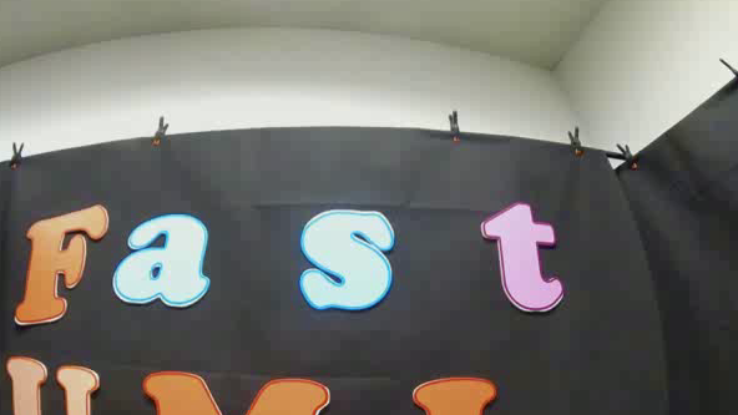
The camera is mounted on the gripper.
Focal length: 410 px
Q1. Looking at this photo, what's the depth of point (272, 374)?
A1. 611 mm

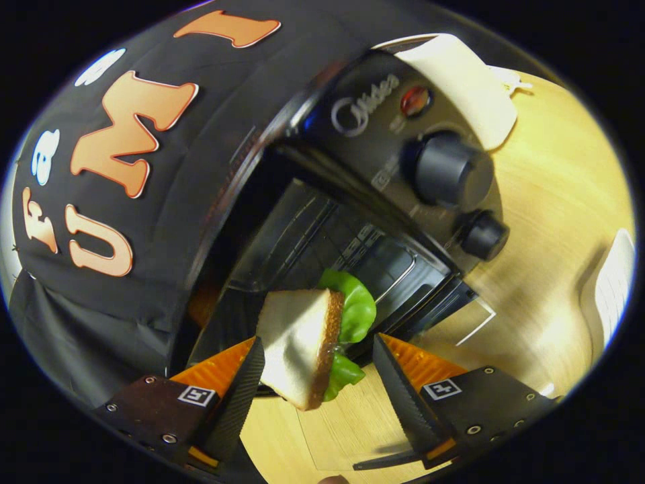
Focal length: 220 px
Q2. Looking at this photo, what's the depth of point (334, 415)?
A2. 176 mm

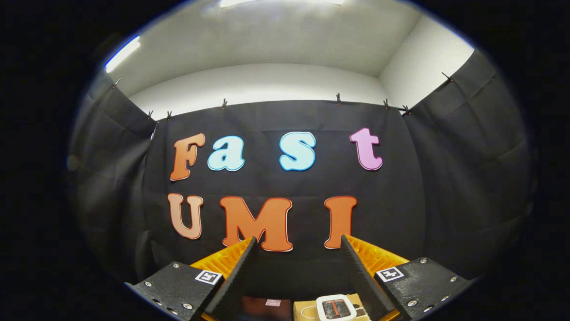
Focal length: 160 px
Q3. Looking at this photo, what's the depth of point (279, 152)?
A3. 754 mm

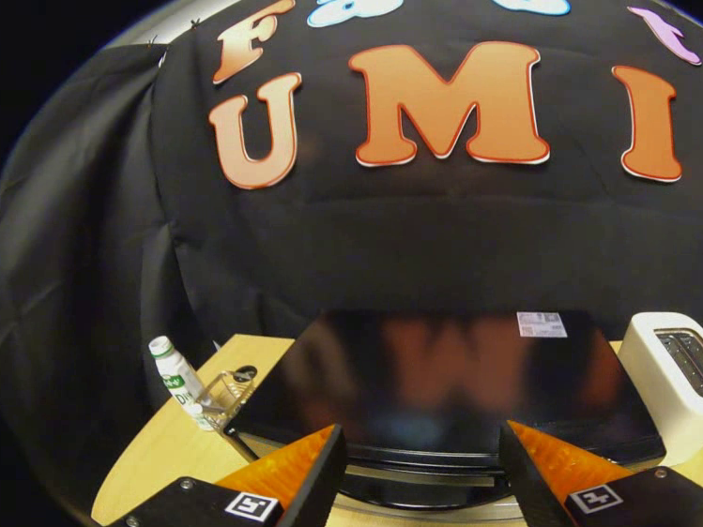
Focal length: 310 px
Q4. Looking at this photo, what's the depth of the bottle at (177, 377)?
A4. 333 mm

